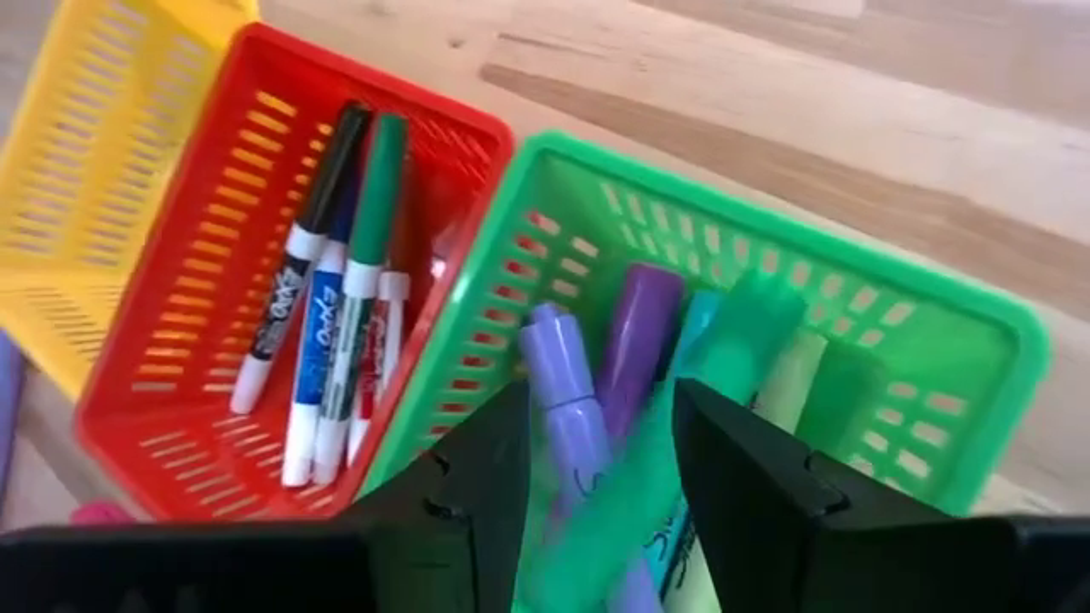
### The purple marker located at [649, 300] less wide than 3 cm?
Yep

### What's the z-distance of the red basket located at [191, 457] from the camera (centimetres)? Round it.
19 cm, roughly.

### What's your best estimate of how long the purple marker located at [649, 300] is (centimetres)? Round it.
About 5 cm.

